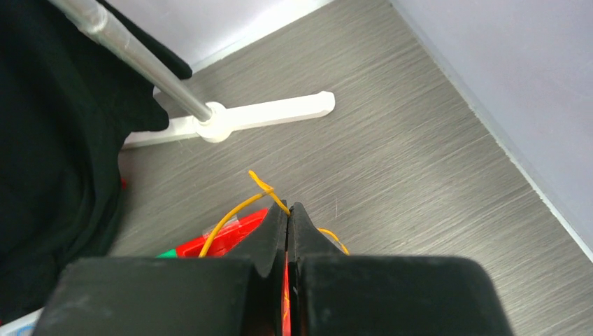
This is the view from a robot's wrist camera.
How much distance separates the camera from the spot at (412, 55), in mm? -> Looking through the camera, the spot at (412, 55) is about 463 mm away.
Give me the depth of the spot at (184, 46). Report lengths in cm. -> In this image, the depth of the spot at (184, 46) is roughly 49.2 cm.
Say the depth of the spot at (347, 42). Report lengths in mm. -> The range from the camera to the spot at (347, 42) is 485 mm.
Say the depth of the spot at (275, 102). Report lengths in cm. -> Along the camera's viewing axis, the spot at (275, 102) is 45.4 cm out.
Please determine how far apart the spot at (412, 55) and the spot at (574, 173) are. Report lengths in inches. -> In the real scene, the spot at (412, 55) and the spot at (574, 173) are separated by 10.1 in, point to point.
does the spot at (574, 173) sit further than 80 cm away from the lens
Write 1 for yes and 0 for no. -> 0
